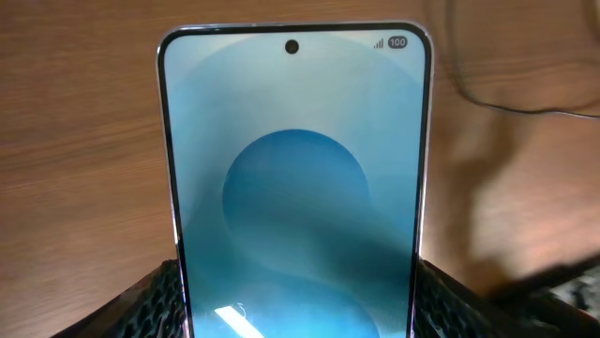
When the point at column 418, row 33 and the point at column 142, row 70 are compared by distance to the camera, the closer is the point at column 418, row 33.
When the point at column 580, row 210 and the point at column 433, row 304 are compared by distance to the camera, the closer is the point at column 433, row 304.
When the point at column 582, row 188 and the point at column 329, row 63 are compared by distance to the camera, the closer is the point at column 329, row 63.
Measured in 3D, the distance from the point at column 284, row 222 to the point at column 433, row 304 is 4.6 cm.
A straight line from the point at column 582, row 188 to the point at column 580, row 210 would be 3.9 cm long.
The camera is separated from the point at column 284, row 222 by 8.7 cm.
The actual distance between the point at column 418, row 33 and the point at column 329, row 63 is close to 2.4 cm.
